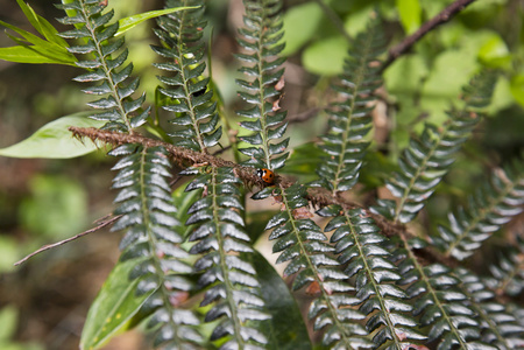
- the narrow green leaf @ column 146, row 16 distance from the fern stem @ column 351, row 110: 9 centimetres.
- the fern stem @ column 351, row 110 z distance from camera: 23 centimetres.
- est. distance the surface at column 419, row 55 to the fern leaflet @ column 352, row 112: 11 centimetres.
